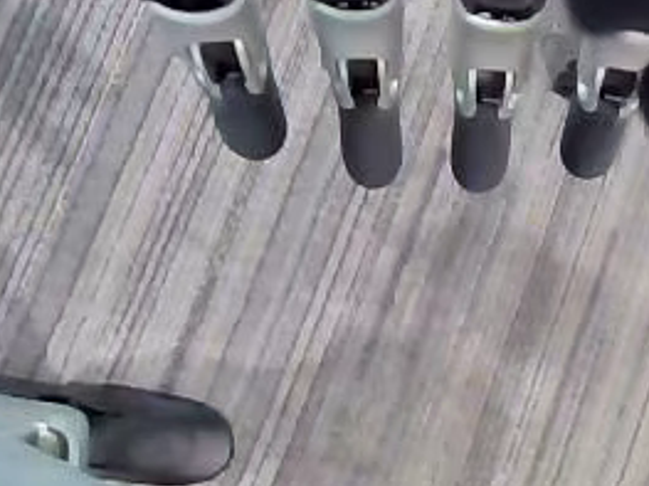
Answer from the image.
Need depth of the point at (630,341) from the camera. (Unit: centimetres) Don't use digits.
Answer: Sixty-eight centimetres
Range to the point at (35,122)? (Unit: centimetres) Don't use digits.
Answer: Sixty-four centimetres
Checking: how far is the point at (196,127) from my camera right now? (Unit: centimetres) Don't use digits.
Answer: Sixty-four centimetres
